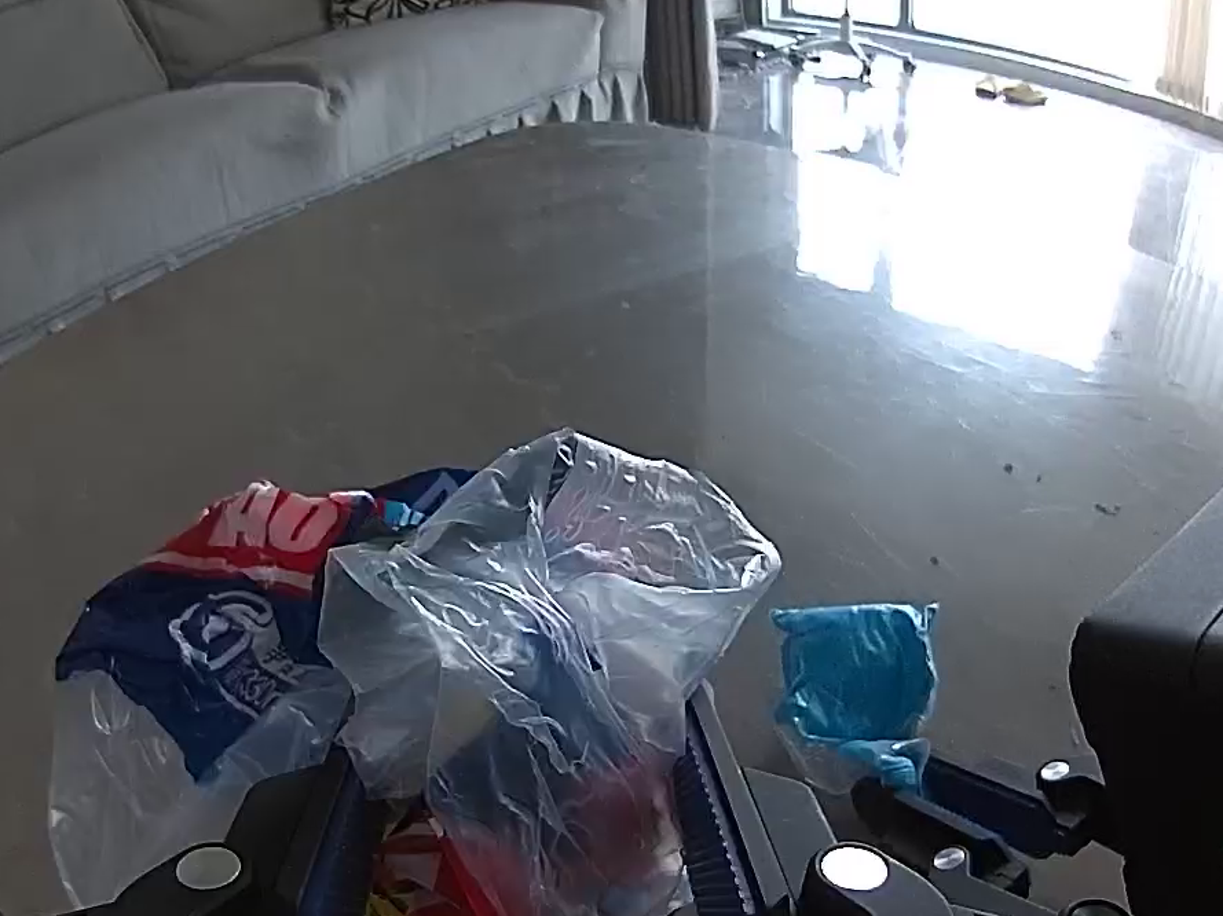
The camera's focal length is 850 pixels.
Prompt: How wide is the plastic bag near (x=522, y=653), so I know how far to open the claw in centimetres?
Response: 4.8 centimeters.

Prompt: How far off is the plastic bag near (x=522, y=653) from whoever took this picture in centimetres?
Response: 10.2 centimeters.

